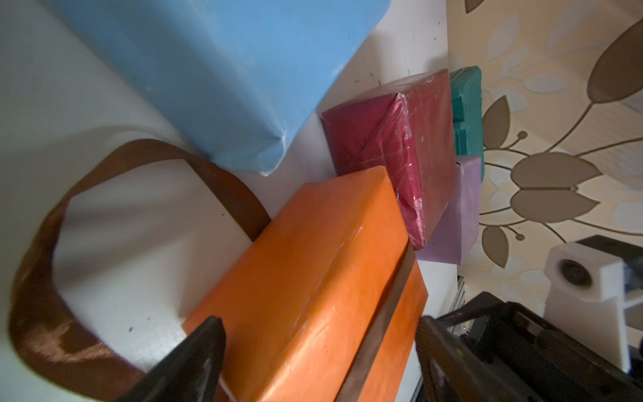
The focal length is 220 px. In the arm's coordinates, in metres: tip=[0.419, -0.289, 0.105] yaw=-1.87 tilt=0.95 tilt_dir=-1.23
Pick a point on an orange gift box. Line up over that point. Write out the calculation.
Orange gift box: at (318, 302)
Spot straight below the gripper: (318, 326)
Gap right in the picture ≈ 0.001 m
Gap up in the picture ≈ 0.009 m
Picture right, in the arm's axes = (cos(yaw), sin(yaw)) = (cos(-1.87), sin(-1.87)) = (-0.295, -0.956)
Picture up, in the arm's axes = (-sin(yaw), cos(yaw)) = (0.956, -0.295)
Move = gap right × picture right + gap up × picture up = 0.001 × (-0.295, -0.956) + 0.009 × (0.956, -0.295) = (0.008, -0.004) m
Goal = tip + move = (0.419, -0.289) + (0.008, -0.004) = (0.427, -0.293) m
Length of the move = √(0.008² + (-0.004)²) = 0.009 m
Lined up already (within 0.02 m)? 0.009 < 0.02, so yes
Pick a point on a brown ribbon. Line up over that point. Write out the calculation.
Brown ribbon: at (72, 348)
Spot straight below the gripper: (318, 326)
Gap right in the picture ≈ -0.070 m
Gap up in the picture ≈ -0.010 m
Picture right, in the arm's axes = (cos(yaw), sin(yaw)) = (cos(-1.87), sin(-1.87)) = (-0.295, -0.956)
Picture up, in the arm's axes = (-sin(yaw), cos(yaw)) = (0.956, -0.295)
Move = gap right × picture right + gap up × picture up = -0.070 × (-0.295, -0.956) + (-0.010) × (0.956, -0.295) = (0.011, 0.070) m
Goal = tip + move = (0.419, -0.289) + (0.011, 0.070) = (0.430, -0.219) m
Length of the move = √(0.011² + 0.070²) = 0.071 m
Lined up already (within 0.02 m)? 0.071 ≥ 0.02, so no
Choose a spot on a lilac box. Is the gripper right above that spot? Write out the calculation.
Lilac box: at (454, 236)
Spot straight below the gripper: (318, 326)
Gap right in the picture ≈ 0.268 m
Gap up in the picture ≈ 0.013 m
Picture right, in the arm's axes = (cos(yaw), sin(yaw)) = (cos(-1.87), sin(-1.87)) = (-0.295, -0.956)
Picture up, in the arm's axes = (-sin(yaw), cos(yaw)) = (0.956, -0.295)
Move = gap right × picture right + gap up × picture up = 0.268 × (-0.295, -0.956) + 0.013 × (0.956, -0.295) = (-0.067, -0.260) m
Goal = tip + move = (0.419, -0.289) + (-0.067, -0.260) = (0.352, -0.549) m
Length of the move = √((-0.067)² + (-0.260)²) = 0.268 m
Lined up (within 0.02 m)? 0.268 ≥ 0.02, so no
